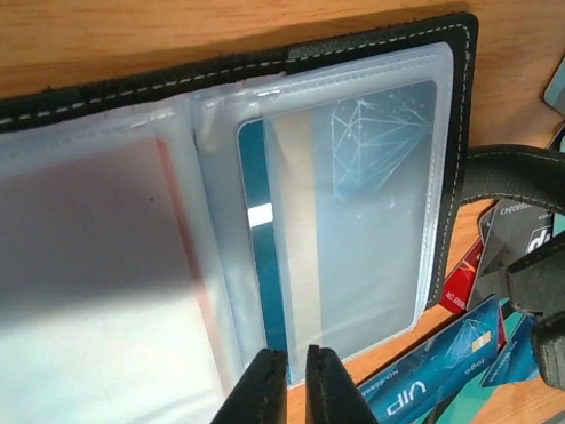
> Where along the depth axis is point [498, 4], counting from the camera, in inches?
4.8 inches
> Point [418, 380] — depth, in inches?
7.6 inches
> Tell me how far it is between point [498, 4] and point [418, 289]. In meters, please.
0.089 meters
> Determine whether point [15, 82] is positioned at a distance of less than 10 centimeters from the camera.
yes
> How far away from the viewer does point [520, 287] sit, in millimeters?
122 millimeters
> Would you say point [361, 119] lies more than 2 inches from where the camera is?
yes
